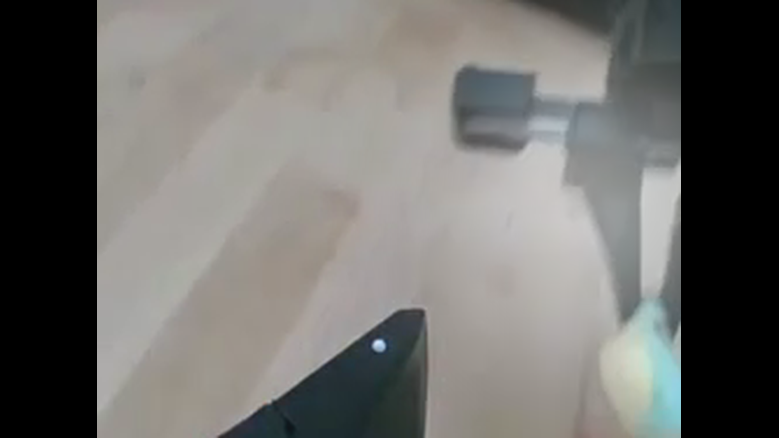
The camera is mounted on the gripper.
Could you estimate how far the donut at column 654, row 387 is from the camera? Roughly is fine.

approx. 278 mm

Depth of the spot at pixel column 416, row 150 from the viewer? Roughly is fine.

approx. 458 mm

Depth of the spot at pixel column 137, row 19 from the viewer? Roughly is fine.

approx. 484 mm

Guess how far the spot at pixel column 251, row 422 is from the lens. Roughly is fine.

approx. 74 mm

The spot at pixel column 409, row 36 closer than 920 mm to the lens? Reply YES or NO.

YES

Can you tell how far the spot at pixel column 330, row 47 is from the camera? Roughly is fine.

approx. 510 mm

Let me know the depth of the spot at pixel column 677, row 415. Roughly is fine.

approx. 279 mm

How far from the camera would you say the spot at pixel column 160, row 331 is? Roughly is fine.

approx. 341 mm

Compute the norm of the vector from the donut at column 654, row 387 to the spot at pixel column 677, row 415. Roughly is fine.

approx. 15 mm

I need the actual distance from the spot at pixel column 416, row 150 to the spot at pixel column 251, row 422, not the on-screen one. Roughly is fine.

approx. 390 mm

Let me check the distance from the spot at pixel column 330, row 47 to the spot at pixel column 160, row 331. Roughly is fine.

approx. 242 mm

